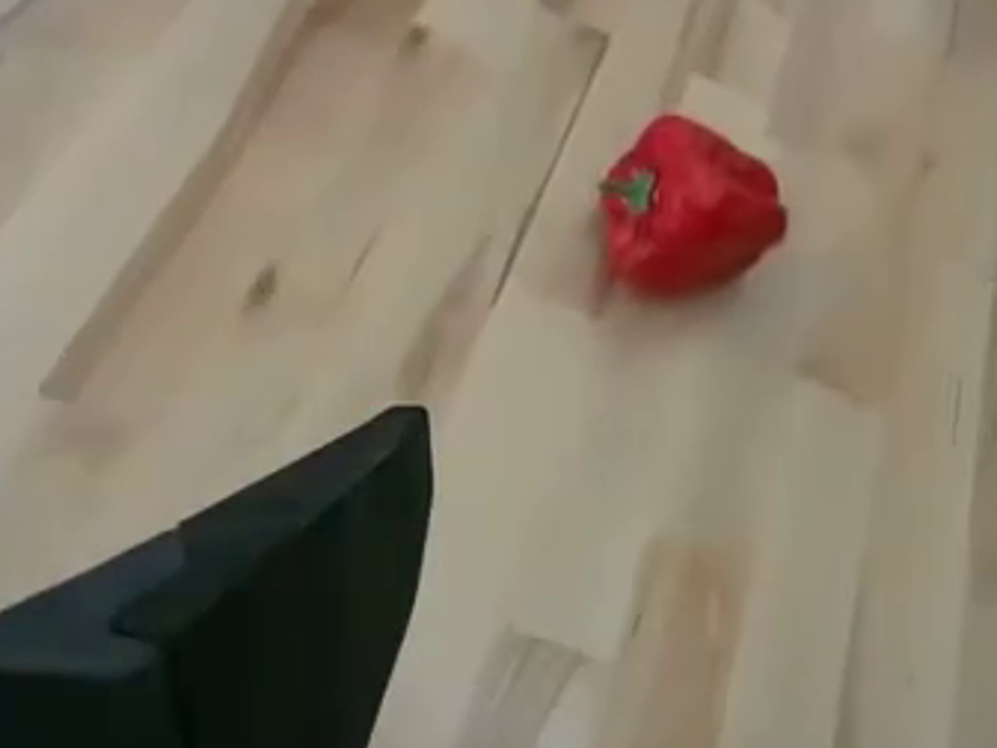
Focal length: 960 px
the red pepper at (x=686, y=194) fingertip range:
28 cm
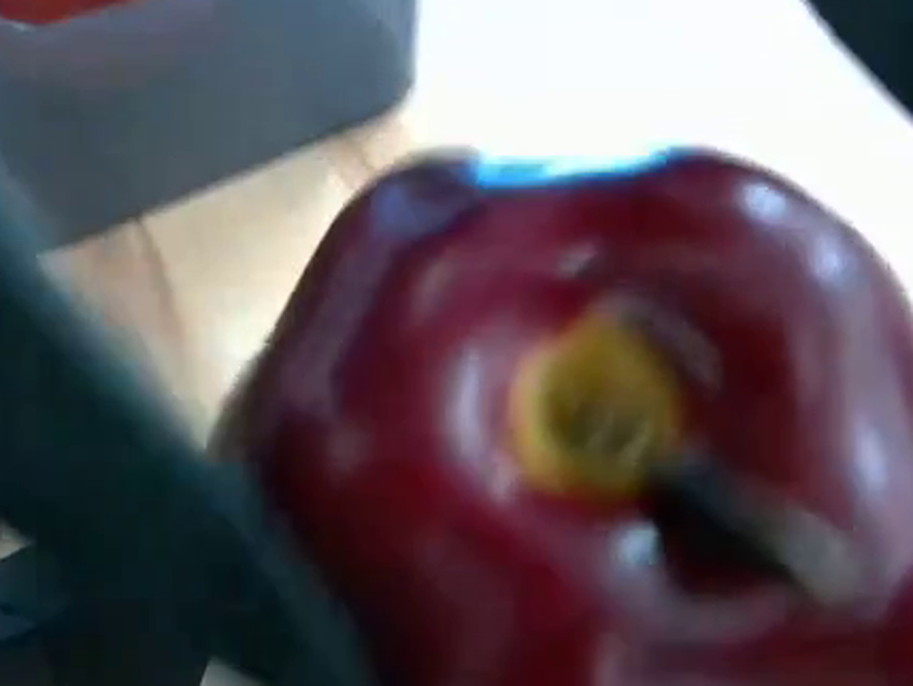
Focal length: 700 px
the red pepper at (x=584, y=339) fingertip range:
5 cm
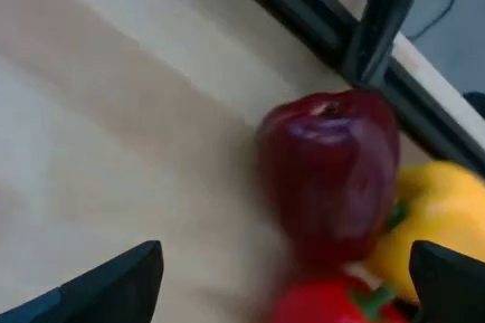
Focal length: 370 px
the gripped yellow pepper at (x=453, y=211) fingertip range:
11 cm
